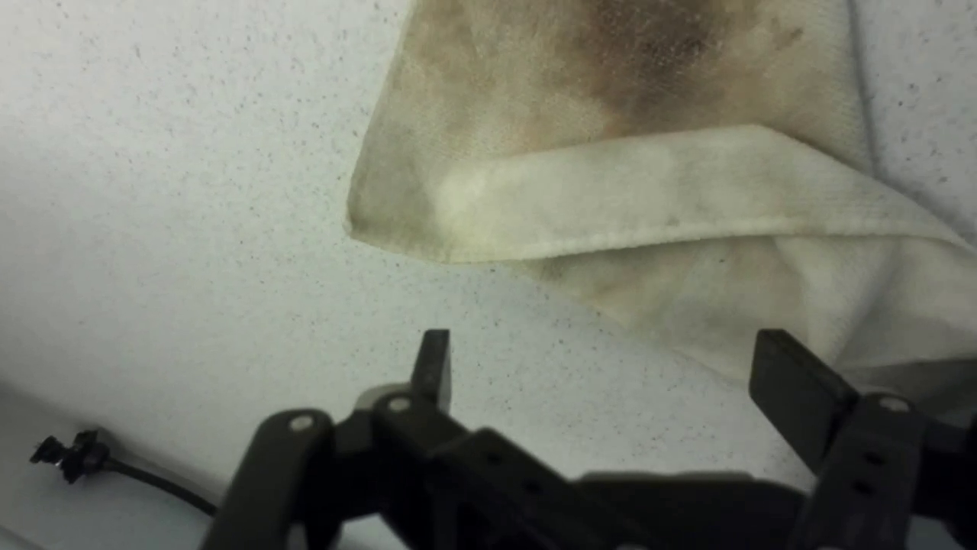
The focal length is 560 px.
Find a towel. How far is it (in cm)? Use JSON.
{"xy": [488, 85], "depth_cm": 22.4}
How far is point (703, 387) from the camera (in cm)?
27.2
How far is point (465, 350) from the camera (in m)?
0.322
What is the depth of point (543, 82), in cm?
21.7
